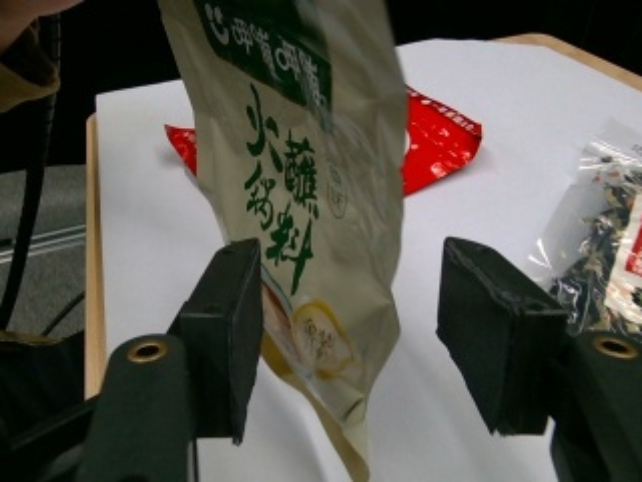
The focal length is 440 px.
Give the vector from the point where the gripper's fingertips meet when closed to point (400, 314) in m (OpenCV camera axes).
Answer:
(0.036, 0.034, 0.129)

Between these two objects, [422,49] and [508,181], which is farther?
[422,49]

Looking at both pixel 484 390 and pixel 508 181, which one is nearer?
pixel 484 390

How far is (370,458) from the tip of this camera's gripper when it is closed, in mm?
114

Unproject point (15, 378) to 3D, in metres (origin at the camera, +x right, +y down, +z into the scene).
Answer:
(-0.212, 0.095, 0.297)

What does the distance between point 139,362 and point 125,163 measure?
322 millimetres

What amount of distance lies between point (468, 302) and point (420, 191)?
241mm

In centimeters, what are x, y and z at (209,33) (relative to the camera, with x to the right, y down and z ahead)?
(-3.2, -6.0, 12.5)

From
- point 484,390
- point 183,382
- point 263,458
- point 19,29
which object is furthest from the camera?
point 19,29

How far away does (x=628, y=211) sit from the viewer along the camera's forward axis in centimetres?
27.7

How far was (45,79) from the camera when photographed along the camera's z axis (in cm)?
24.9

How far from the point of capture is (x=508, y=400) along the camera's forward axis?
75 millimetres

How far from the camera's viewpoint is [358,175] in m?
0.107

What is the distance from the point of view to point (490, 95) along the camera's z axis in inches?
16.79

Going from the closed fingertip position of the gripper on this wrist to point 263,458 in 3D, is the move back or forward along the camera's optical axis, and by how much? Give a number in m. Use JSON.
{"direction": "forward", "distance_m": 0.074}

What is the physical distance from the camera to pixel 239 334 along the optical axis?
0.247ft

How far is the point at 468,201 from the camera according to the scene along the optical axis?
310mm

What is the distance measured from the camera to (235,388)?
73 mm

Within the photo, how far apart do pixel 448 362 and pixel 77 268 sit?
118.6 centimetres

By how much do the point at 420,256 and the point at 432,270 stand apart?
1.3 cm

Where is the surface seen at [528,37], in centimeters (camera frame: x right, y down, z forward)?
(27.9, -27.3, 58.6)

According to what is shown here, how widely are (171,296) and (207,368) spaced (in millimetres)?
193

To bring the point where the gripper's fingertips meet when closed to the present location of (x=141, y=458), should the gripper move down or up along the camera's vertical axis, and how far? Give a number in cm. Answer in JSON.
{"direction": "down", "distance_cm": 1.8}

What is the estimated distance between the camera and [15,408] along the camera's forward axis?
0.885 ft

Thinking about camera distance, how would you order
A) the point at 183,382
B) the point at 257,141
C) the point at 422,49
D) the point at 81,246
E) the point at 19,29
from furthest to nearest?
the point at 81,246
the point at 422,49
the point at 19,29
the point at 257,141
the point at 183,382

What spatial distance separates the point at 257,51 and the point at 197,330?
0.078 m
